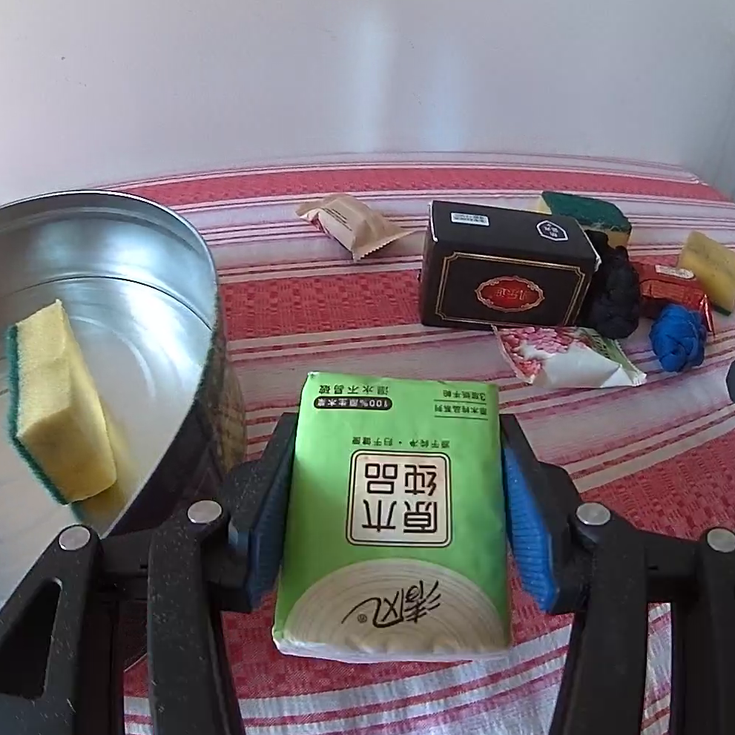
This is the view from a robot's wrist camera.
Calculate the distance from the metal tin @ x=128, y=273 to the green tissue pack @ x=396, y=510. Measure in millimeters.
241

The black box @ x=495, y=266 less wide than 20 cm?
yes

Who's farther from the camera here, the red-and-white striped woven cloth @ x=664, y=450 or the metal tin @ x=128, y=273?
metal tin

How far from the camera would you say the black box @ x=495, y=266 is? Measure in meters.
0.23

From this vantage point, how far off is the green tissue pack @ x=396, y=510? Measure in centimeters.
9

